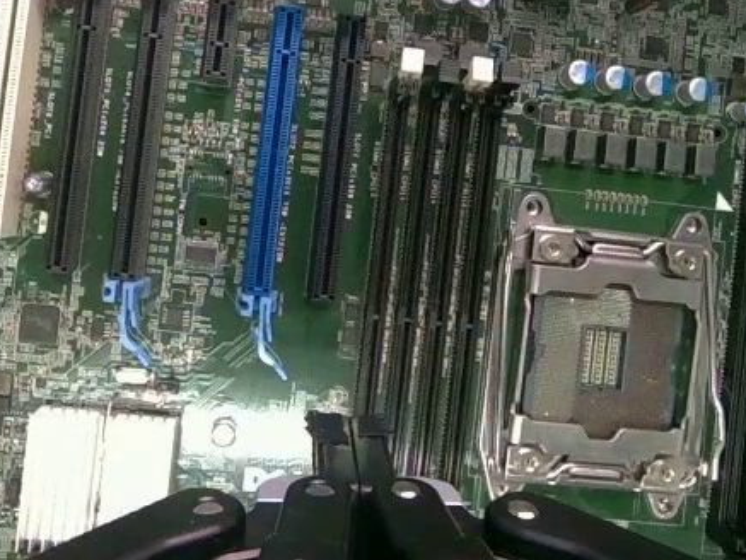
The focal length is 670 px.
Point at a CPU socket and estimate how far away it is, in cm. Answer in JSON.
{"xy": [601, 398], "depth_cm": 22.0}
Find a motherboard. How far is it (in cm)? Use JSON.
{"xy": [402, 159], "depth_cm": 21.8}
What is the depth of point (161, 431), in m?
0.21
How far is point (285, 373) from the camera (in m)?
0.21
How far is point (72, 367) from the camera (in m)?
0.21
